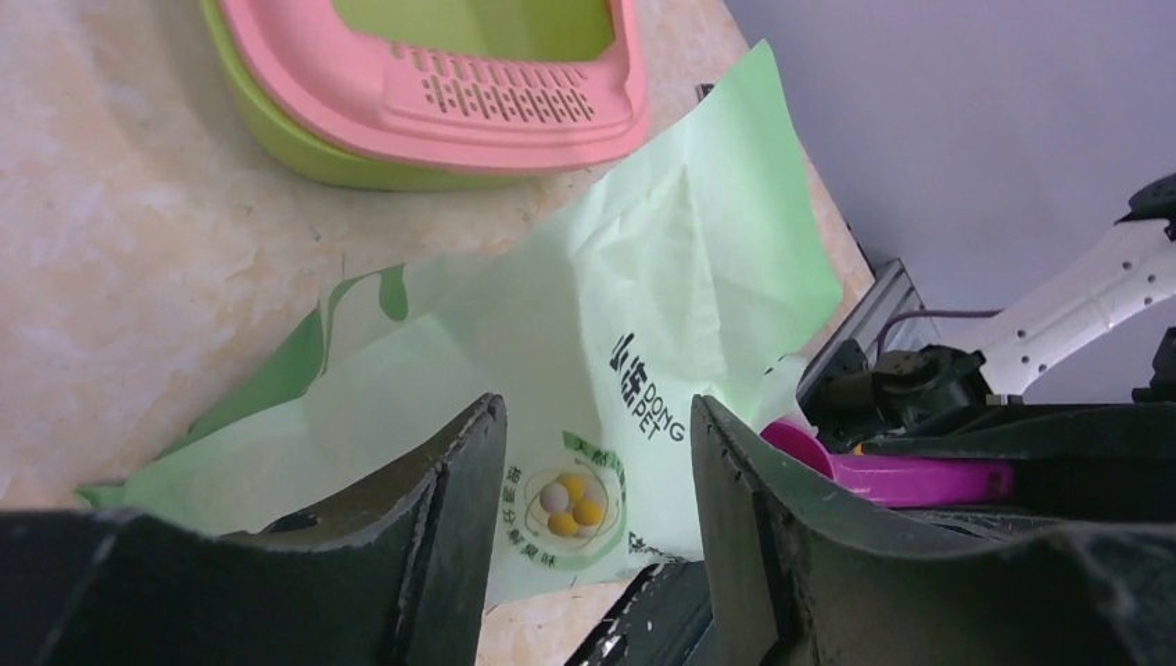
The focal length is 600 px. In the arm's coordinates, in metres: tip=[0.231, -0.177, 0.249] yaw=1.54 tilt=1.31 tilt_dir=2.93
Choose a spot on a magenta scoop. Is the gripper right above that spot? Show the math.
Magenta scoop: at (896, 482)
Where the gripper would land: (363, 500)
Error right in the picture: about 0.189 m
Error up in the picture: about 0.002 m
Picture right, in the arm's axes = (cos(yaw), sin(yaw)) = (cos(1.54), sin(1.54)) = (0.031, 1.000)
Picture up, in the arm's axes = (-sin(yaw), cos(yaw)) = (-1.000, 0.031)
Move = error right * picture right + error up * picture up = 0.189 * (0.031, 1.000) + 0.002 * (-1.000, 0.031) = (0.004, 0.189) m
Target = tip + move = (0.231, -0.177) + (0.004, 0.189) = (0.235, 0.012) m
Distance to move = sqrt(0.004^2 + 0.189^2) = 0.189 m
Lined up (within 0.02 m)? 0.189 >= 0.02, so no
